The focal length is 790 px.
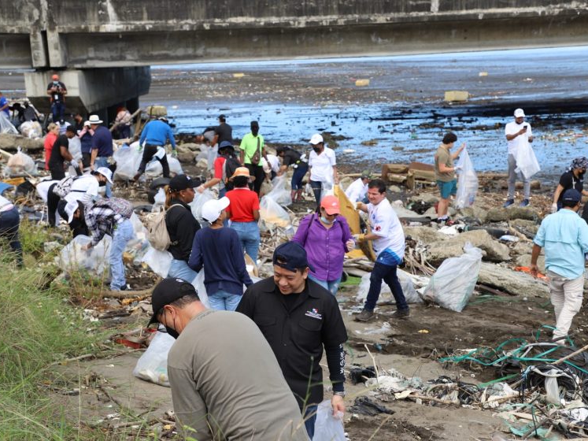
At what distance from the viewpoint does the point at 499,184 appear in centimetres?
1622

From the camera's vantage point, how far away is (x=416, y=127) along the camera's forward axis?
24.6m

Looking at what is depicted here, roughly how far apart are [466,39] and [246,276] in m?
16.3

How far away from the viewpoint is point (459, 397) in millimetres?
6179

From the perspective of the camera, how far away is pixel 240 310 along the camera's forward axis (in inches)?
173

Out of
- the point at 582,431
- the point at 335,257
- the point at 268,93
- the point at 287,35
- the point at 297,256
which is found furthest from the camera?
the point at 268,93

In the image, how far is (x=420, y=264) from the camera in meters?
10.0

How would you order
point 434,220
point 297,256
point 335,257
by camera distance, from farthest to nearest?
point 434,220
point 335,257
point 297,256

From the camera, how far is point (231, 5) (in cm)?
2014

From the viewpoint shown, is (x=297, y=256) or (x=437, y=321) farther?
(x=437, y=321)

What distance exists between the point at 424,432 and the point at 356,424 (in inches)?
18.7

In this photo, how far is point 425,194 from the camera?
14834mm

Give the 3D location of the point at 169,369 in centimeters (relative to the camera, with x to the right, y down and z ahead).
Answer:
(-51, 61, 321)

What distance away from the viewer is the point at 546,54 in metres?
61.5

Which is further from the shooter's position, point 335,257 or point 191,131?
point 191,131

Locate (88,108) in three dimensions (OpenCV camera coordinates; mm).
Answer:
(-5647, -3083, 21578)

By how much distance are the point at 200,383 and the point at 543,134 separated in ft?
68.7

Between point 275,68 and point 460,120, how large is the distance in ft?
88.9

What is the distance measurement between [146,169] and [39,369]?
10.5 metres

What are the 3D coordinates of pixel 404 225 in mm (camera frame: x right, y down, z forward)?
(1741, 81, 12445)

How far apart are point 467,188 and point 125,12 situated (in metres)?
11.2

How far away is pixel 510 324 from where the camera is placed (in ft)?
26.7
